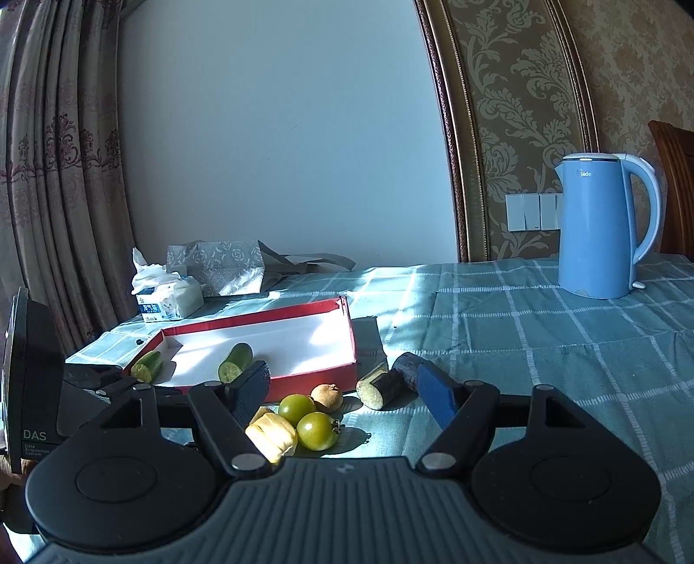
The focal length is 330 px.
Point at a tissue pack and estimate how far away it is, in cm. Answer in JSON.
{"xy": [174, 300], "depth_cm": 61.5}
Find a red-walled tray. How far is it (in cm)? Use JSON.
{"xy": [304, 343], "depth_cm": 44.2}
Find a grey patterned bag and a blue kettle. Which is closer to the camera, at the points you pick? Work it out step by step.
Grey patterned bag: pixel (225, 267), depth ≈ 70.8 cm
Blue kettle: pixel (601, 253), depth ≈ 39.3 cm
Comparison: 39.3 < 70.8
Answer: blue kettle
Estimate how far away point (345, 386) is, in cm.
32.3
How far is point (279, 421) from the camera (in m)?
0.25
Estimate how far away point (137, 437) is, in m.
0.06
